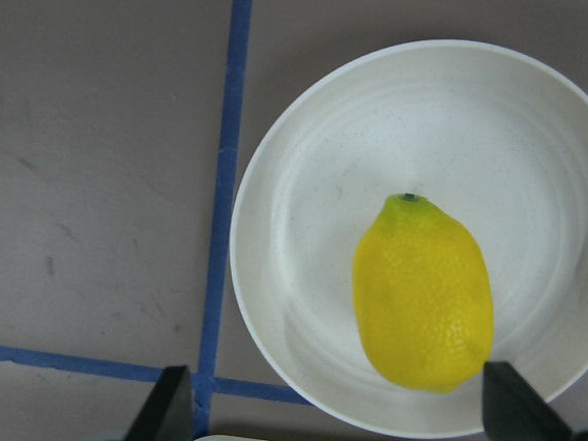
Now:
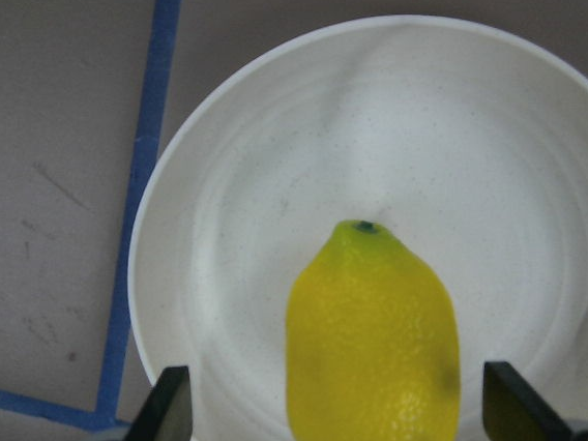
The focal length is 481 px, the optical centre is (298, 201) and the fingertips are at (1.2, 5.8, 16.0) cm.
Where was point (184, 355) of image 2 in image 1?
[271, 316]
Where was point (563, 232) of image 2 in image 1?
[557, 191]
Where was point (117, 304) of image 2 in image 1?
[211, 282]
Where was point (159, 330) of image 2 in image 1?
[253, 296]
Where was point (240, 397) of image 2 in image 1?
[316, 346]
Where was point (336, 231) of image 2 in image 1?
[387, 202]
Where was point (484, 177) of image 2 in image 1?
[492, 154]
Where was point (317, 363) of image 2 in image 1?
[387, 296]
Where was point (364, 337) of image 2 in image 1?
[420, 273]
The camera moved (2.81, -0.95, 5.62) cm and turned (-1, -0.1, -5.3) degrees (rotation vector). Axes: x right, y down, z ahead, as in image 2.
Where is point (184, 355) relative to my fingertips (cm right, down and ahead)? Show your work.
Match in image 1: (271, 316)
Lens distortion: small
Without the rotation = (271, 316) rotated by (1, 0.1, 5.3) degrees = (262, 304)
Parallax in x = 262 - 184 = 78 px
Pixels from centre = 262 - 298 = -36 px
Depth = (focal length × move right - pixels from centre × move ahead) / parallax = (481 × 2.81 - (-36) × 5.62) / 78 = (1351.61 - (-202.32)) / 78 = 1553.93 / 78 = 19.9 cm
Right of the camera = (x - centre x) × depth / focal length = (184 - 298) × 19.9 / 481 = -4.7 cm
Down from the camera = (y - centre y) × depth / focal length = (355 - 201) × 19.9 / 481 = 6.4 cm
Offset = (right, down, depth) - fingertips = (-4.7, 6.4, 19.9) - (1.2, 5.8, 16.0) = (-5.9, 0.6, 3.9) cm
Between the fingers? no
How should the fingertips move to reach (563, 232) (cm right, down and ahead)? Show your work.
Match in image 1: (557, 191)
Lens distortion: small
Without the rotation = (557, 191) rotated by (1, 0.1, 5.3) degrees = (558, 207)
Parallax in y = 207 - 232 = -25 px
Pixels from centre = 207 - 201 = 6 px
Depth = (focal length × move down - pixels from centre × move ahead) / parallax = (481 × (-0.95) - 6 × 5.62) / (-25) = (-456.95 - 33.72) / (-25) = -490.67 / (-25) = 19.6 cm
Right of the camera = (x - centre x) × depth / focal length = (563 - 298) × 19.6 / 481 = 10.8 cm
Down from the camera = (y - centre y) × depth / focal length = (232 - 201) × 19.6 / 481 = 1.3 cm
Offset = (right, down, depth) - fingertips = (10.8, 1.3, 19.6) - (1.2, 5.8, 16.0) = (9.6, -4.5, 3.6) cm
Between the fingers? no
